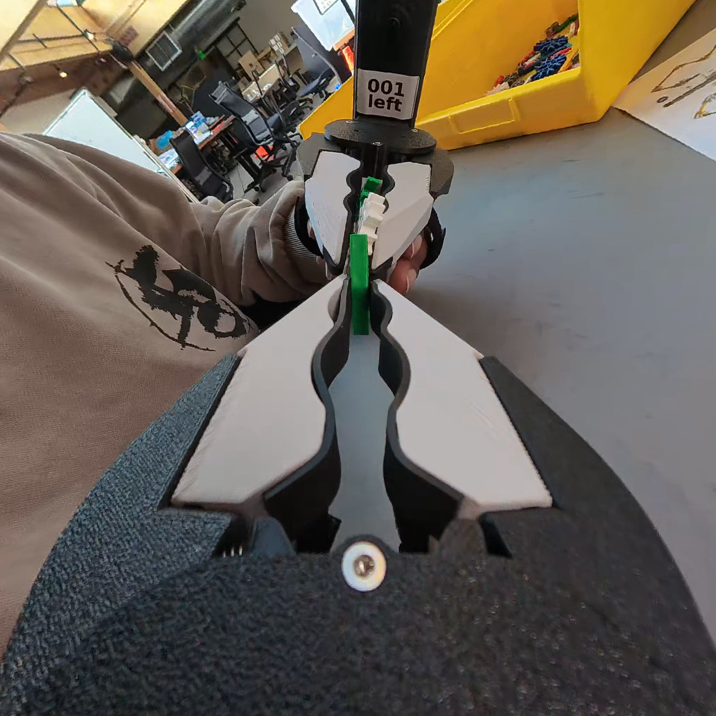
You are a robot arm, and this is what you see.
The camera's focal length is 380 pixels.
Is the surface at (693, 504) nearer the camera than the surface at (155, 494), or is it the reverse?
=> surface at (155, 494)
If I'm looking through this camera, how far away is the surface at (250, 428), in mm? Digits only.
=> 79
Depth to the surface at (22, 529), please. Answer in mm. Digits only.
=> 209
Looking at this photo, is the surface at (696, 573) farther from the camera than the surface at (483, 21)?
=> no
